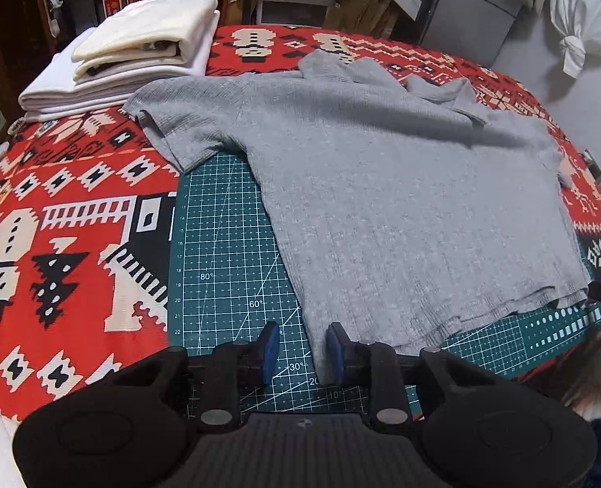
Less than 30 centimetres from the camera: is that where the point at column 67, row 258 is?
Yes.
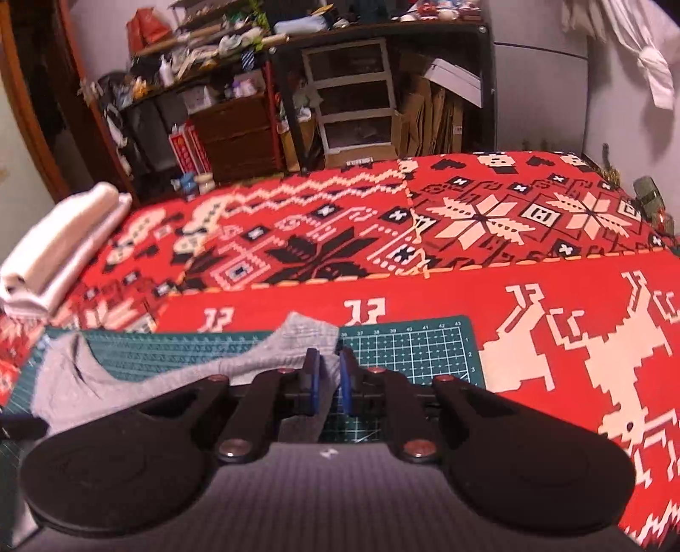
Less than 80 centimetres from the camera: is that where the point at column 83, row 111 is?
No.
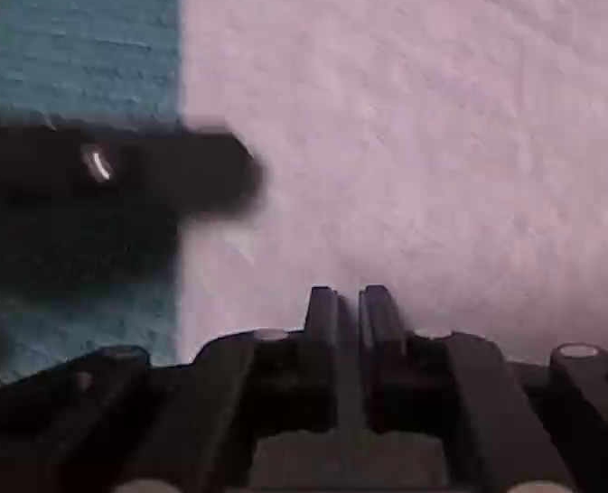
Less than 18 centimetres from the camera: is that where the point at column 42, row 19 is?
No.
